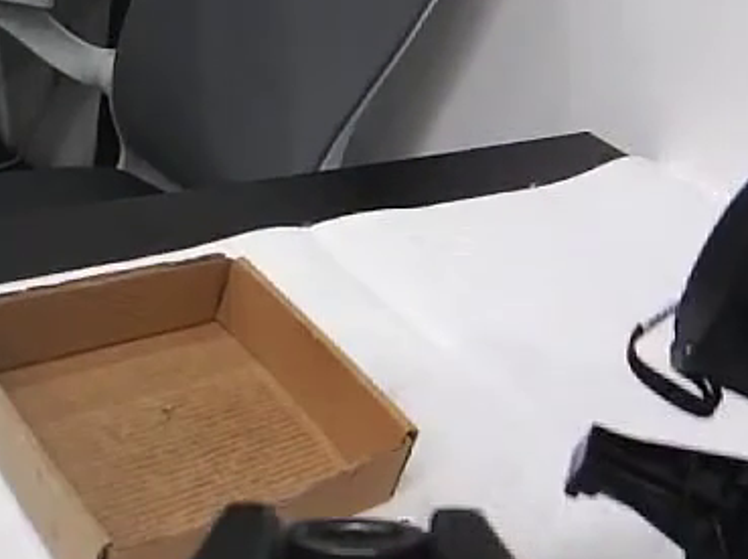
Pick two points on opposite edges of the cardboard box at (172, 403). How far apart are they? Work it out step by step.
Real size: about 15.3 cm
Edge pixels: (5, 474), (327, 338)
Size in pixels = sqrt((327 - 5)^2 + (474 - 338)^2) = 350 px
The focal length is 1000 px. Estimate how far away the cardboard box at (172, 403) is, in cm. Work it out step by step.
Depth = focal length * real size / size in pixels = 1000 * 15.3 / 350 = 43.7 cm
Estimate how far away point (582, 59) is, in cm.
91.1
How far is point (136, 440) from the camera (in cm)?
44.7
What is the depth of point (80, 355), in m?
0.490
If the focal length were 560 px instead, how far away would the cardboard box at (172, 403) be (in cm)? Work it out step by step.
Depth = focal length * real size / size in pixels = 560 * 15.3 / 350 = 24.5 cm
